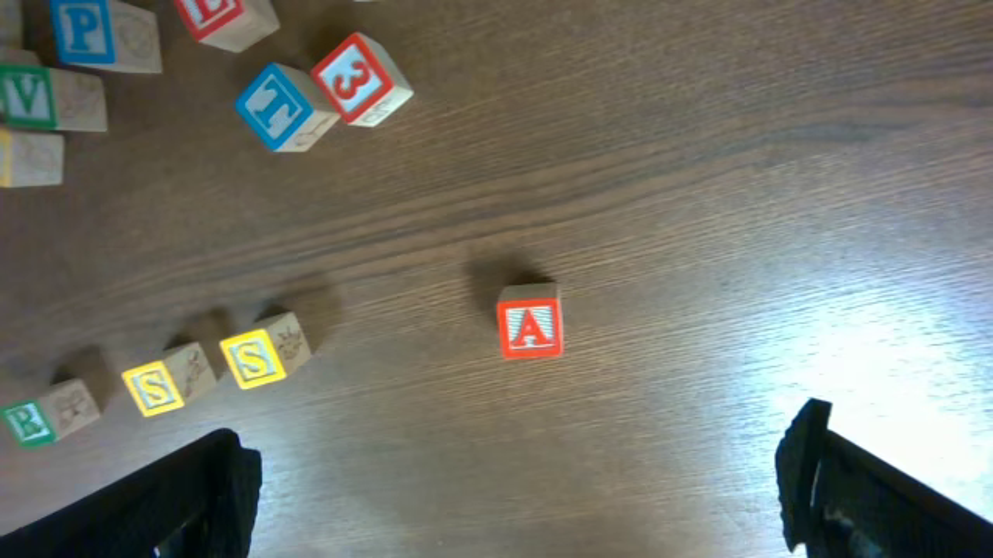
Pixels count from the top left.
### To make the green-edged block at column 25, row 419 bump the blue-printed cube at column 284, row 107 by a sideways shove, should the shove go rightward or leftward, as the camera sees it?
rightward

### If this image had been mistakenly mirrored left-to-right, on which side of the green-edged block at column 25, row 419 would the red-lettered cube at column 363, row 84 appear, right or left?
left

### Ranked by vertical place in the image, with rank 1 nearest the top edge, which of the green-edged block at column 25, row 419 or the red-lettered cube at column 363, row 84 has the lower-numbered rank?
the red-lettered cube

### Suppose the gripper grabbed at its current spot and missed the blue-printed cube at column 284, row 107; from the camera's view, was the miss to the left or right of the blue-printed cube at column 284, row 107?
right

